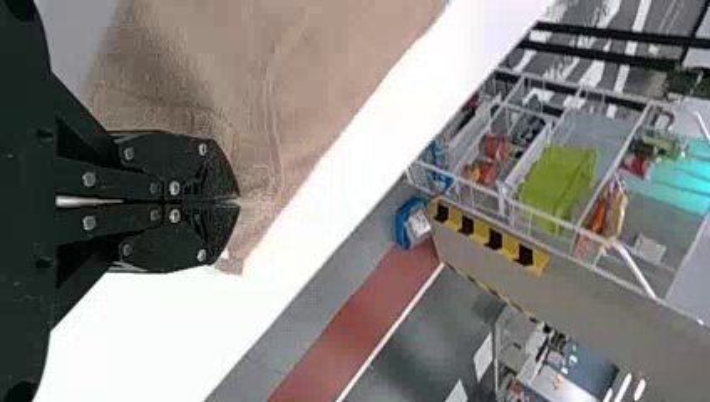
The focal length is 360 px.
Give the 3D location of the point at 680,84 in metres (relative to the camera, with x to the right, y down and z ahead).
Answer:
(6.855, -2.462, 7.723)

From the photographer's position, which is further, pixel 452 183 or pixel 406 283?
pixel 406 283

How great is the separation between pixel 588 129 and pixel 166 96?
256.3 centimetres

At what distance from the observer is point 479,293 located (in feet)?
14.728

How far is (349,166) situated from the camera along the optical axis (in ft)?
1.446

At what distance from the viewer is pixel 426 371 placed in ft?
13.404

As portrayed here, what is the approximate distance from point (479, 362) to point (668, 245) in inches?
200.77

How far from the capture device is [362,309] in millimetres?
2386

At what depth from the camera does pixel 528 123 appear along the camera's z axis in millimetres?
2509

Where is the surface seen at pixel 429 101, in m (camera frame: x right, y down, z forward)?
(0.096, -0.137, 0.508)

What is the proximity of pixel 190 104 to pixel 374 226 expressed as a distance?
1846 millimetres

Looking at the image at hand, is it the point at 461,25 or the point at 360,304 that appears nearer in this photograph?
the point at 461,25

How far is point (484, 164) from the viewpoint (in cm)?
170.4

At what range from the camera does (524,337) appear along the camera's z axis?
20.204 ft

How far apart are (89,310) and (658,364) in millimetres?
2575

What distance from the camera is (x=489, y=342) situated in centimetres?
632.7

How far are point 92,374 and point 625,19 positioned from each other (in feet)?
18.012

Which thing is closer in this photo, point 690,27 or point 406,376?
point 406,376

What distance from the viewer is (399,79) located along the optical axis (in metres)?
0.444

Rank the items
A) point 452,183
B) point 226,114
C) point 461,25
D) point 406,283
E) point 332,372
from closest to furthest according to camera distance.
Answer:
1. point 226,114
2. point 461,25
3. point 452,183
4. point 332,372
5. point 406,283

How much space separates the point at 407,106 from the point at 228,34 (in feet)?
0.853

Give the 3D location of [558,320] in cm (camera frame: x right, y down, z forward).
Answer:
(128.5, 78.7, 234.3)

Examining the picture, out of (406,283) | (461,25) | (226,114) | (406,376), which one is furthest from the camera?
(406,376)
